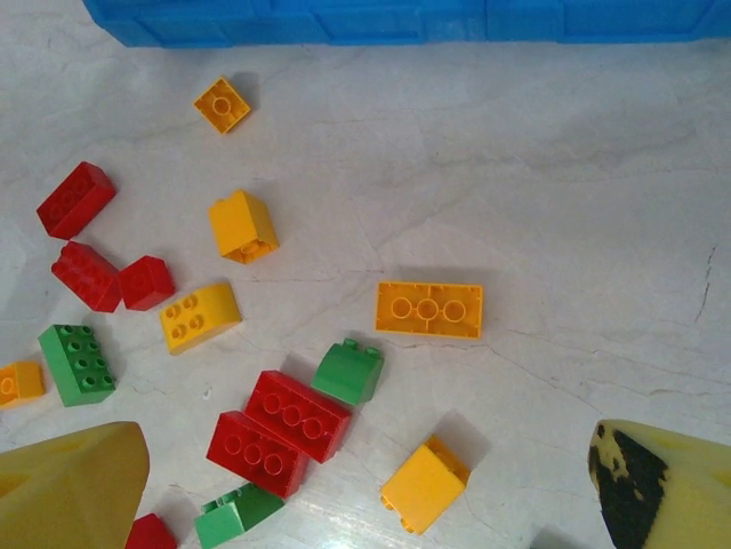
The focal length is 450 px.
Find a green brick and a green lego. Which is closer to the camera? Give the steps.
Green brick: pixel (72, 351), depth ~ 34.4 cm
Green lego: pixel (348, 372), depth ~ 27.2 cm
Compare the depths: 27.2 < 34.4
Closer: green lego
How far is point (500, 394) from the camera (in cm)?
26.9
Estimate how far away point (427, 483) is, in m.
0.244
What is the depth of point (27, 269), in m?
0.412
